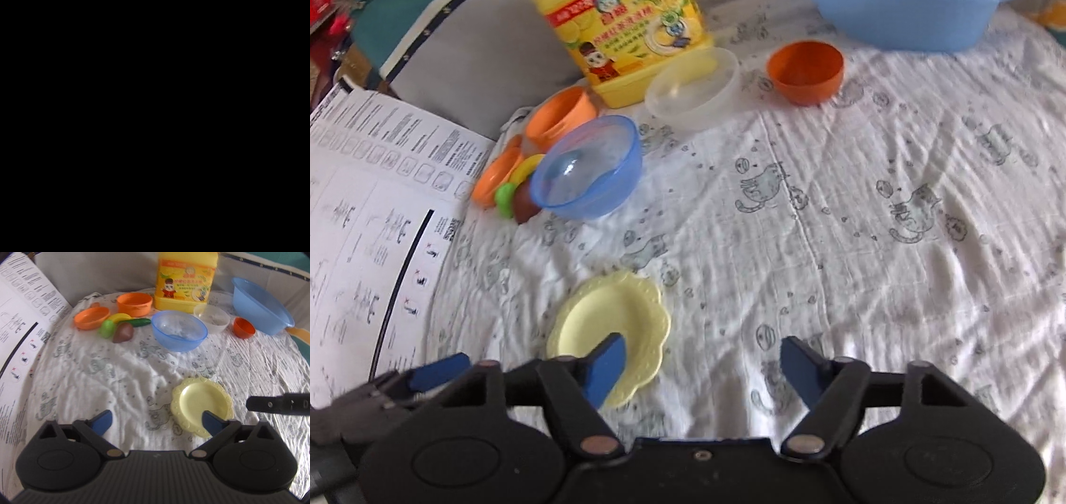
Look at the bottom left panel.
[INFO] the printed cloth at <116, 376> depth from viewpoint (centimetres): 22.9
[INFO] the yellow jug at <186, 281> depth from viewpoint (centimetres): 29.5
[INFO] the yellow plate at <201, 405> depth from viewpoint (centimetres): 20.5
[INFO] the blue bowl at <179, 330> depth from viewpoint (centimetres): 31.4
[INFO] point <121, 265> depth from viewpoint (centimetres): 37.0
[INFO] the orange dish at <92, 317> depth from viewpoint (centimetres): 32.2
